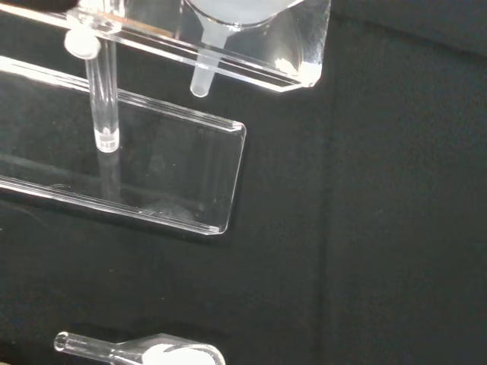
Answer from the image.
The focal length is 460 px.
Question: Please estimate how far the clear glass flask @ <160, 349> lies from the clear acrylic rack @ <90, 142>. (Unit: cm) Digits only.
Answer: 15.6

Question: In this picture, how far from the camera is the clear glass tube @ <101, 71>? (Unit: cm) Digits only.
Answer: 25.2

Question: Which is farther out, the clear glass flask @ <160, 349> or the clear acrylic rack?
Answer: clear acrylic rack

